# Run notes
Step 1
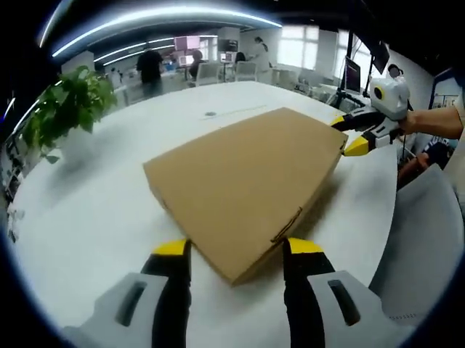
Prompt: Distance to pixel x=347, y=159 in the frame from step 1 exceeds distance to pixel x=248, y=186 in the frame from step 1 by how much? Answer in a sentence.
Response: Relative to pixel x=248, y=186 in the frame from step 1, pixel x=347, y=159 in the frame from step 1 is further back by 204 mm.

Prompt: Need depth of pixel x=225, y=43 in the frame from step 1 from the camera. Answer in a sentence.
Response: Pixel x=225, y=43 in the frame from step 1 appears at a camera distance of 2758 mm.

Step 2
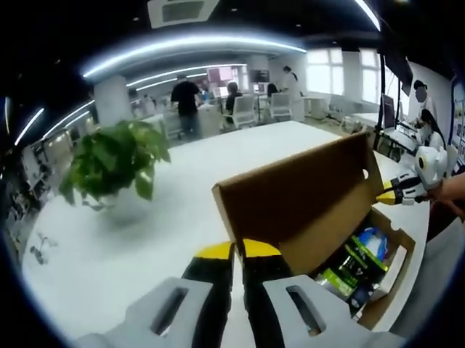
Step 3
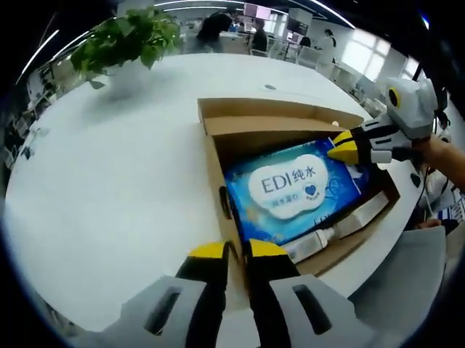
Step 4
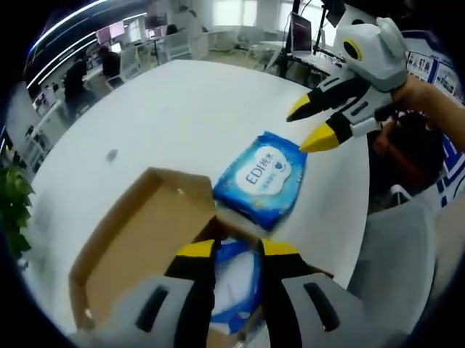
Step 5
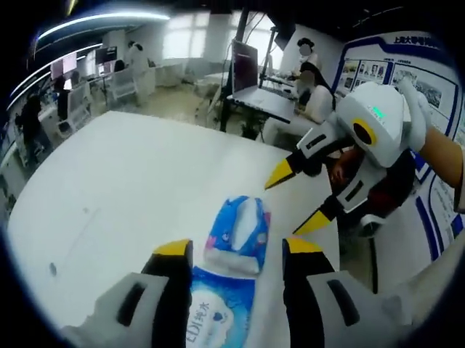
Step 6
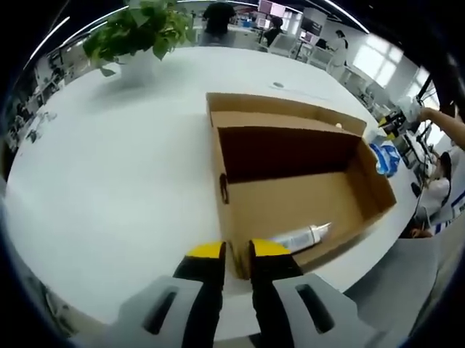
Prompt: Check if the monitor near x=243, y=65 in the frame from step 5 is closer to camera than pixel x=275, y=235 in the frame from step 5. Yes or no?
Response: No.

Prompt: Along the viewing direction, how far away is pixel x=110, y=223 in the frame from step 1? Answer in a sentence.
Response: Pixel x=110, y=223 in the frame from step 1 sits 182 mm from the camera.

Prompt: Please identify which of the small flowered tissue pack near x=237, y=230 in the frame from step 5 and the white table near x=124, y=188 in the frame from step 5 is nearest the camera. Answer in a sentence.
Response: Looking at the small flowered tissue pack near x=237, y=230 in the frame from step 5 and the white table near x=124, y=188 in the frame from step 5, what sits nearer the lens is the small flowered tissue pack.

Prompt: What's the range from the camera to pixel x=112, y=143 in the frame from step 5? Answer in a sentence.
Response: Relative to the camera, pixel x=112, y=143 in the frame from step 5 sits at a depth of 419 mm.

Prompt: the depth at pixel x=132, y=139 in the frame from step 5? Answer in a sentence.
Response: The camera is separated from pixel x=132, y=139 in the frame from step 5 by 453 mm.

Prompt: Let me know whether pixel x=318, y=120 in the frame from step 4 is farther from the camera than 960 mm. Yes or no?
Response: No.

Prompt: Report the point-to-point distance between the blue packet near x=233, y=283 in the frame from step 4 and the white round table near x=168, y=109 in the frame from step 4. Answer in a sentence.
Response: As the crow flies, the blue packet near x=233, y=283 in the frame from step 4 to the white round table near x=168, y=109 in the frame from step 4 is 463 mm.

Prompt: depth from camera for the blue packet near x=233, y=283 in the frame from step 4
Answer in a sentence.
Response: The blue packet near x=233, y=283 in the frame from step 4 sits 153 mm from the camera.

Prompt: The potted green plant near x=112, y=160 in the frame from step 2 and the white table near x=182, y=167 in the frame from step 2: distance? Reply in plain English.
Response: Straight-line distance, the potted green plant near x=112, y=160 in the frame from step 2 to the white table near x=182, y=167 in the frame from step 2: 428 mm.

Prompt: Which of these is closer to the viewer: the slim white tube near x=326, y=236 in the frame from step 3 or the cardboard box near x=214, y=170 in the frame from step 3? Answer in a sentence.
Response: Comparing the slim white tube near x=326, y=236 in the frame from step 3 with the cardboard box near x=214, y=170 in the frame from step 3, the nearer to the camera is the cardboard box.

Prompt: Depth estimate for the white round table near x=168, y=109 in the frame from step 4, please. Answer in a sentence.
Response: The distance between the lens and the white round table near x=168, y=109 in the frame from step 4 is 405 mm.

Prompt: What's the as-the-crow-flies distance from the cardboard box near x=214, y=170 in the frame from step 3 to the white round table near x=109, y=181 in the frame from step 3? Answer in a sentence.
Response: The 3D distance between the cardboard box near x=214, y=170 in the frame from step 3 and the white round table near x=109, y=181 in the frame from step 3 comes to 207 mm.

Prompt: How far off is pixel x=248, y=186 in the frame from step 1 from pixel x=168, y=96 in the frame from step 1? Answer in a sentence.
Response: The actual distance between pixel x=168, y=96 in the frame from step 1 and pixel x=248, y=186 in the frame from step 1 is close to 885 mm.

